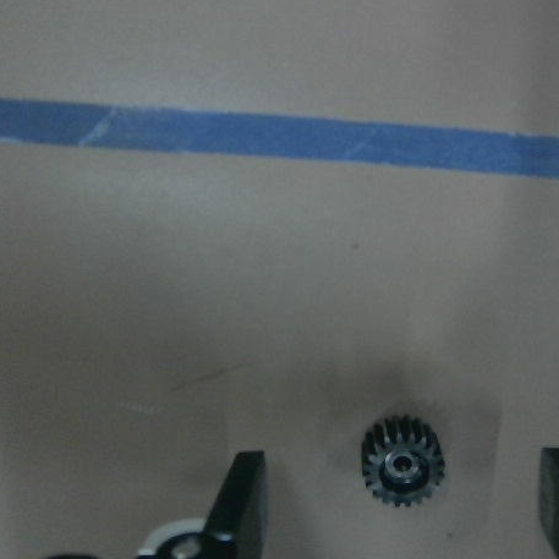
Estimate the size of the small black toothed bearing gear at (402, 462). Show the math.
True size ≈ 2.2 cm
Edges: (389, 419), (414, 502)
Apparent size = √((414 − 389)² + (502 − 419)²) = 87 px
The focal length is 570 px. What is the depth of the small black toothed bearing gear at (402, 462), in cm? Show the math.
Depth = focal length × true size ÷ apparent size = 570 × 2.2 ÷ 87 = 14.4 cm
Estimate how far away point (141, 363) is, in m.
0.149
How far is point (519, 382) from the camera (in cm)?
15.4
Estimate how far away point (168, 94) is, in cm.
13.3
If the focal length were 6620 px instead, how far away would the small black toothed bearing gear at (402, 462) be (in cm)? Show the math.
Depth = focal length × true size ÷ apparent size = 6620 × 2.2 ÷ 87 = 167.4 cm
